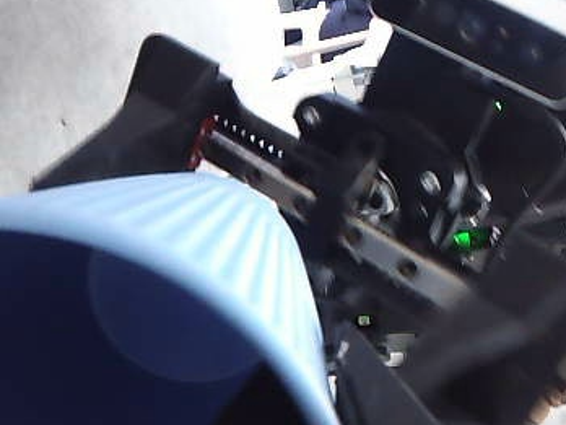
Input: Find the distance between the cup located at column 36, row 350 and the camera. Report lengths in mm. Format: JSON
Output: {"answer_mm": 145}
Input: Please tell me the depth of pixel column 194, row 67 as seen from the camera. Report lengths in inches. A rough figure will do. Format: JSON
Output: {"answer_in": 9}
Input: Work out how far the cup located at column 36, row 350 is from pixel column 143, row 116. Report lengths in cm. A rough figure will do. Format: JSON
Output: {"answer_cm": 9}
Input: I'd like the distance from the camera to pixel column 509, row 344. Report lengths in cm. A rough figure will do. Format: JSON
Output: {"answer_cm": 19}
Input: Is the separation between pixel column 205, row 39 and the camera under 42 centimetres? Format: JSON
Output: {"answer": false}
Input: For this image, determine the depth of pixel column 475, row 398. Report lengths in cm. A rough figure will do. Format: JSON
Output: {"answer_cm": 20}
